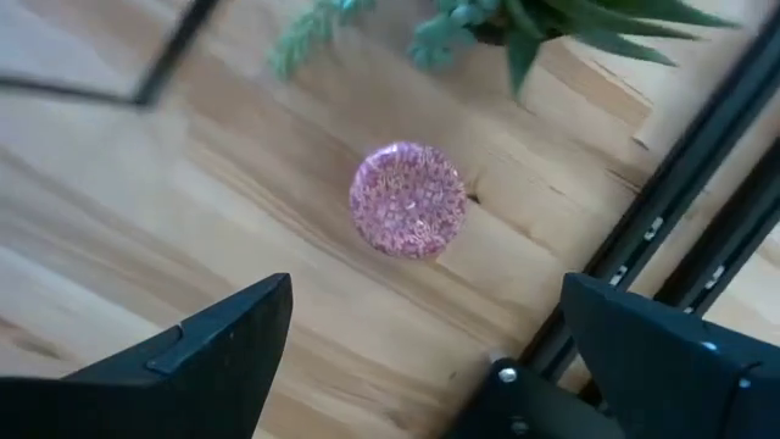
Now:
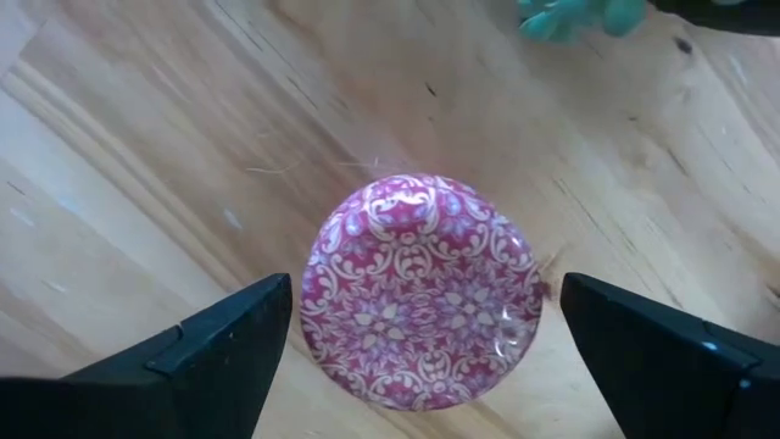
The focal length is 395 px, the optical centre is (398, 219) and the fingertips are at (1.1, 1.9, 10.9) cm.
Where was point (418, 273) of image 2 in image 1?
[399, 183]
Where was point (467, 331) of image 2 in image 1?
[431, 206]
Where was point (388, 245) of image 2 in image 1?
[382, 174]
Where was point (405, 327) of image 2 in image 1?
[402, 212]
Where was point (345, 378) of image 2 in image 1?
[381, 245]
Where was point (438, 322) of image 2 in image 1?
[417, 205]
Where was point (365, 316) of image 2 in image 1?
[381, 211]
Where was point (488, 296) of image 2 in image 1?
[434, 186]
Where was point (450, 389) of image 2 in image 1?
[434, 239]
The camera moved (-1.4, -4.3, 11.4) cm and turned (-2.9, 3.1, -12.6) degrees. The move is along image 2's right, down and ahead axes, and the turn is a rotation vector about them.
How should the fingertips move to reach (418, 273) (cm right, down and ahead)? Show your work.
Same point in image 1: (399, 183)
Lens distortion: small
With the camera's turn undone = (399, 183) rotated by (2.9, -3.1, 12.6) degrees = (388, 162)
Disparity in y = 162 - 273 = -111 px
Pixels from centre = 162 - 219 = -57 px
Depth = (focal length × move down - pixels from centre × move ahead) / disparity = (395 × (-4.3) - (-57) × 11.4) / (-111) = (-1698.5 - (-649.8)) / (-111) = -1048.7 / (-111) = 9.4 cm
Right of the camera = (x - centre x) × depth / focal length = (418 - 398) × 9.4 / 395 = 0.5 cm
Down from the camera = (y - centre y) × depth / focal length = (273 - 219) × 9.4 / 395 = 1.3 cm
Offset = (right, down, depth) - fingertips = (0.5, 1.3, 9.4) - (1.1, 1.9, 10.9) = (-0.6, -0.6, -1.5) cm
Is that point where the fingertips would close? maybe
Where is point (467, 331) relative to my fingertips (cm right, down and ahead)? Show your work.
Same point in image 1: (431, 206)
Lens distortion: small
With the camera's turn undone = (431, 206) rotated by (2.9, -3.1, 12.6) degrees = (414, 191)
Disparity in y = 191 - 331 = -140 px
Pixels from centre = 191 - 219 = -28 px
Depth = (focal length × move down - pixels from centre × move ahead) / disparity = (395 × (-4.3) - (-28) × 11.4) / (-140) = (-1698.5 - (-319.2)) / (-140) = -1379.3 / (-140) = 9.9 cm
Right of the camera = (x - centre x) × depth / focal length = (467 - 398) × 9.9 / 395 = 1.7 cm
Down from the camera = (y - centre y) × depth / focal length = (331 - 219) × 9.9 / 395 = 2.8 cm
Offset = (right, down, depth) - fingertips = (1.7, 2.8, 9.9) - (1.1, 1.9, 10.9) = (0.6, 0.9, -1.0) cm
Is that point where the fingertips would close? yes
